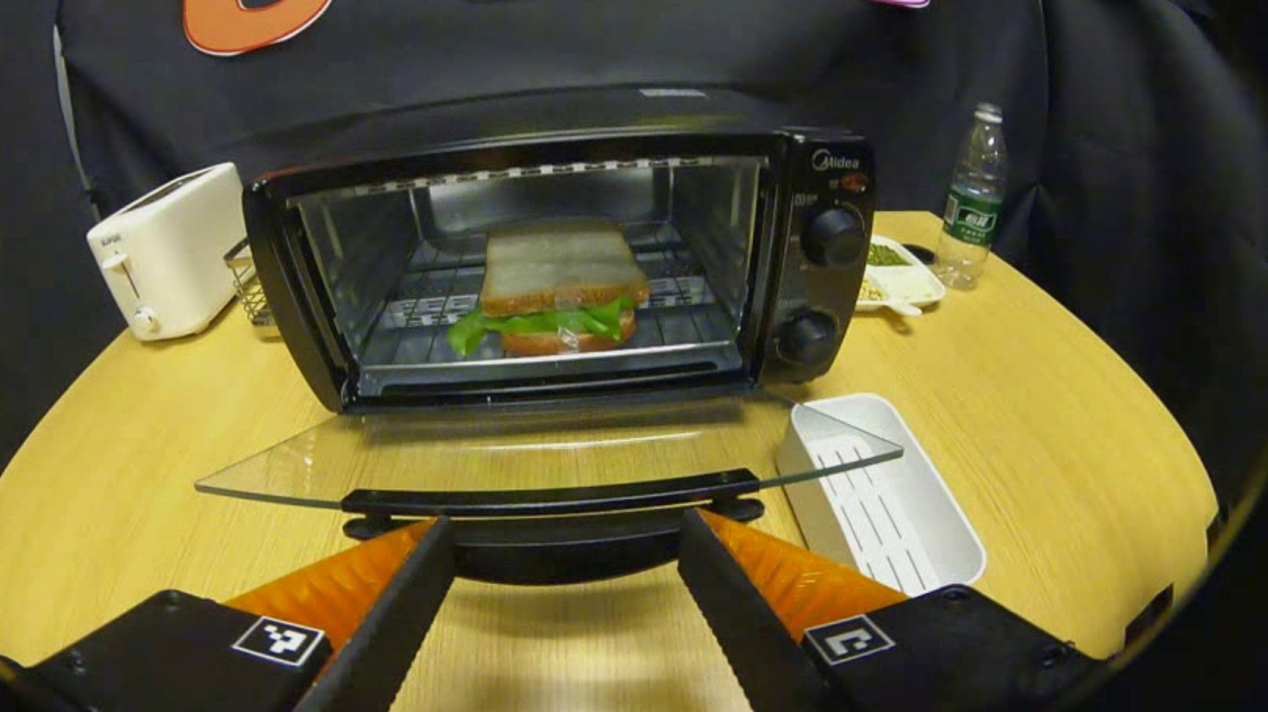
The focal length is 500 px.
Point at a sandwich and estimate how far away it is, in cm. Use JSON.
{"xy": [561, 282], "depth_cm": 27.8}
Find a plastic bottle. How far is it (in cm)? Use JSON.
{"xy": [972, 208], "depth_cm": 34.4}
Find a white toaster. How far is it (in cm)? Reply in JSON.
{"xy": [165, 240], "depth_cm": 35.5}
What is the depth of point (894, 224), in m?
0.53
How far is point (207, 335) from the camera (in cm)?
41.1
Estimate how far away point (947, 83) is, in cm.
53.8
